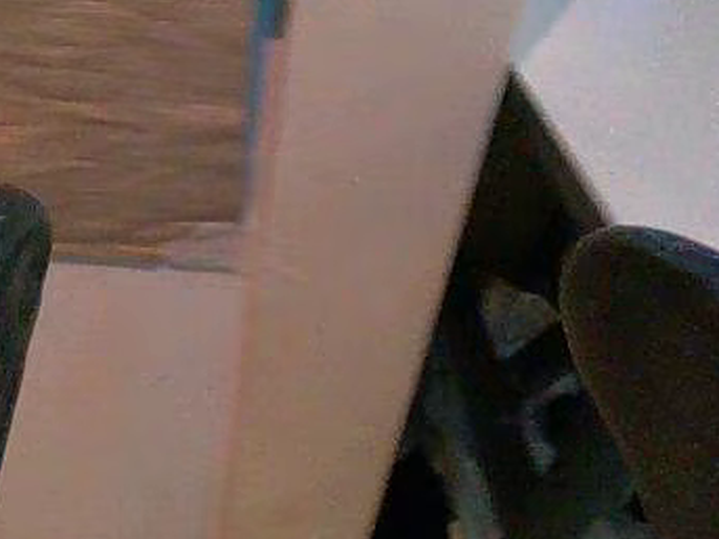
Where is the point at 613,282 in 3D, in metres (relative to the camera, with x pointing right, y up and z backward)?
(0.028, -0.001, -0.099)

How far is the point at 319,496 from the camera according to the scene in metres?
0.54

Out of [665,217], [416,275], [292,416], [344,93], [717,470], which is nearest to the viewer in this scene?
[717,470]

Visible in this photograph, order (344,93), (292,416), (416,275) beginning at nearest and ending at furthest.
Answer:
1. (344,93)
2. (416,275)
3. (292,416)

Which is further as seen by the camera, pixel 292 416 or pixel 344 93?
pixel 292 416

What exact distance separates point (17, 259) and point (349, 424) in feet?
1.40

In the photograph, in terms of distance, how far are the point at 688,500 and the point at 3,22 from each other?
0.988 feet

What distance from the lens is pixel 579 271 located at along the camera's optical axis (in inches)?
4.15

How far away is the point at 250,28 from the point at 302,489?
1.025 ft

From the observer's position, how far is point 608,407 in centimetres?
10.1

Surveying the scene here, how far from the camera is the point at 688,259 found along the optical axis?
0.300 feet

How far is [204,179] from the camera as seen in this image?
1.229 ft

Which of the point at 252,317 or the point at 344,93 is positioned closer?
the point at 344,93

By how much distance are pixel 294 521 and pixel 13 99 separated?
338mm

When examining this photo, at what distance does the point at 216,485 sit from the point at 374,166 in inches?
10.17

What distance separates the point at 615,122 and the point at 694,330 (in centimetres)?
29.0

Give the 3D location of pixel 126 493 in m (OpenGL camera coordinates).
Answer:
(-0.148, -0.142, -0.539)

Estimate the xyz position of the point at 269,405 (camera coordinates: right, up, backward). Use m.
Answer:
(-0.051, -0.076, -0.485)

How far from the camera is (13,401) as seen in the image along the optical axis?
8.9 centimetres

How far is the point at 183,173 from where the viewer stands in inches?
14.56

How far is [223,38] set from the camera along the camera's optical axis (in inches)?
12.88

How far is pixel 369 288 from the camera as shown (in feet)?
1.41

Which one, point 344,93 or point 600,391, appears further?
point 344,93
